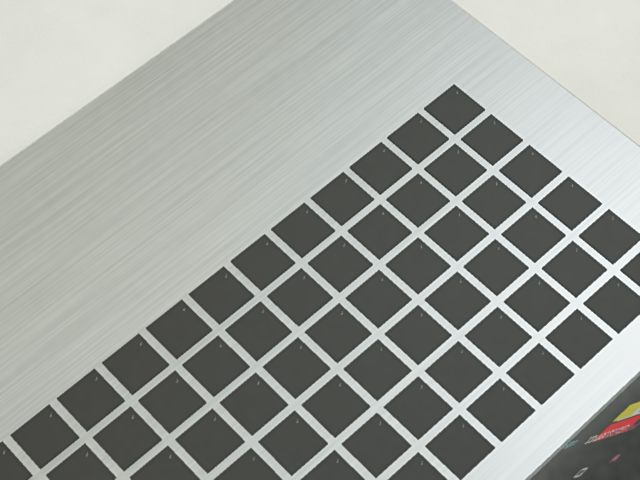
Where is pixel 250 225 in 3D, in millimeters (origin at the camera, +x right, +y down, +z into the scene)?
(-24, -5, 514)

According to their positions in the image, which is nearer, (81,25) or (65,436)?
(65,436)

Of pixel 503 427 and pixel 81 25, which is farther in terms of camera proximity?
pixel 81 25

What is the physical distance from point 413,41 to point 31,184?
0.153 meters

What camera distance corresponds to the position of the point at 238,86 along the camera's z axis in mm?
546

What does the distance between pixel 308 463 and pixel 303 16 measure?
18.5 cm

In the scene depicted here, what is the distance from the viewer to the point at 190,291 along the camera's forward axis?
501 millimetres

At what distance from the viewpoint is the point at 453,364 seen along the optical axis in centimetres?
48.4

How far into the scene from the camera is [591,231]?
1.672ft

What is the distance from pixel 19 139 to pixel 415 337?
0.172 metres

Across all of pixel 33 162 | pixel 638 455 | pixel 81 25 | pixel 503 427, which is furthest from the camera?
pixel 81 25

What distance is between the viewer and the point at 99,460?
468mm

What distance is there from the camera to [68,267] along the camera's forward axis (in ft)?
1.662

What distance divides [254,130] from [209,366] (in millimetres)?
97

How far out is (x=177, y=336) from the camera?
491 mm

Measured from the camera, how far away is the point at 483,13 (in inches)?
22.76

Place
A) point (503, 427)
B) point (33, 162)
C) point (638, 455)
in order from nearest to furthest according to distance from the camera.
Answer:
point (638, 455) → point (503, 427) → point (33, 162)

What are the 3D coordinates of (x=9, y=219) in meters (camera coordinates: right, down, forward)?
(-0.110, -0.007, 0.517)

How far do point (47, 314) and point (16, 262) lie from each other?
2.4 centimetres

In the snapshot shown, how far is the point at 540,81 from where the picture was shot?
0.545 m

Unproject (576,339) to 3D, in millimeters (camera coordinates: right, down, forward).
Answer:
(86, 33, 488)

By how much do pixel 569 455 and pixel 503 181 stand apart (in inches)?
4.68

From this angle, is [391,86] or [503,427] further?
[391,86]
